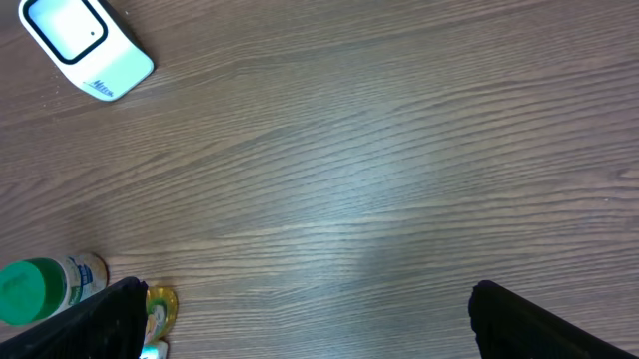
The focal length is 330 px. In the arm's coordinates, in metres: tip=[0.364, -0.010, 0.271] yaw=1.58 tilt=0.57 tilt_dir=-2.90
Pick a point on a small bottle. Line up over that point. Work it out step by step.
Small bottle: at (47, 284)
Spot straight below the gripper: (353, 238)
Offset right in the image ≈ -0.317 m
Offset up in the image ≈ -0.050 m
Image right, in the arm's axes = (cos(yaw), sin(yaw)) = (cos(1.58), sin(1.58)) = (-0.009, 1.000)
Image up, in the arm's axes = (-sin(yaw), cos(yaw)) = (-1.000, -0.009)
Move = offset right × image right + offset up × image up = -0.317 × (-0.009, 1.000) + (-0.050) × (-1.000, -0.009) = (0.053, -0.317) m
Goal = tip + move = (0.364, -0.010) + (0.053, -0.317) = (0.417, -0.327) m
Length of the move = √(0.053² + (-0.317)²) = 0.321 m
Already lined up (within 0.02 m)? 0.321 ≥ 0.02, so no
